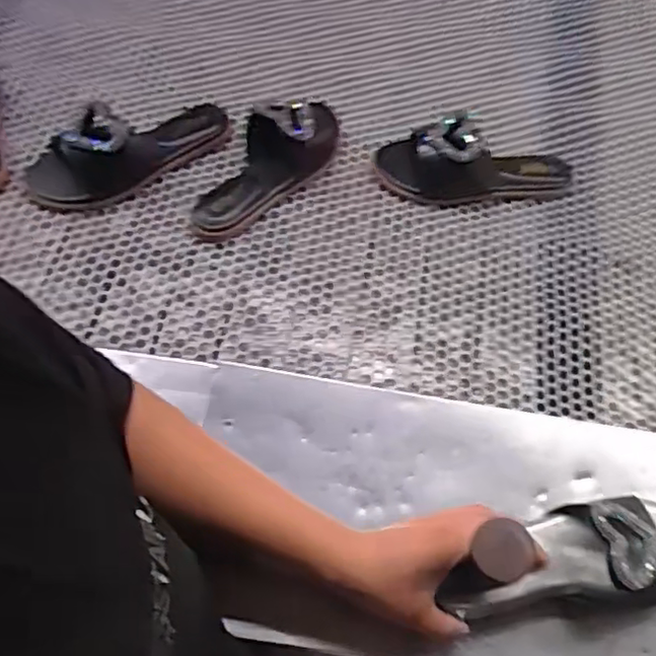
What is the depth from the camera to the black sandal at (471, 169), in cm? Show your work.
Edges: (377, 178), (568, 163)
Physical span parallel to the image plane ≈ 23.0 cm
Span in the image = √((568 − 377)² + (178 − 163)²) = 192 px
Focal length ≈ 660 px
Distance from the camera = focal length × physical span / span in the image = 660 × 23.0 / 192 = 79.1 cm
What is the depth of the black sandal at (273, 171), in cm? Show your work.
Edges: (308, 101), (223, 239)
Physical span parallel to the image plane ≈ 18.8 cm
Span in the image = √((308 − 223)² + (239 − 101)²) = 162 px
Distance from the camera = focal length × physical span / span in the image = 660 × 18.8 / 162 = 76.6 cm
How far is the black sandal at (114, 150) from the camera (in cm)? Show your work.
Edges: (38, 206), (214, 104)
Physical span parallel to the image plane ≈ 23.3 cm
Span in the image = √((214 − 38)² + (206 − 104)²) = 203 px
Distance from the camera = focal length × physical span / span in the image = 660 × 23.3 / 203 = 75.8 cm
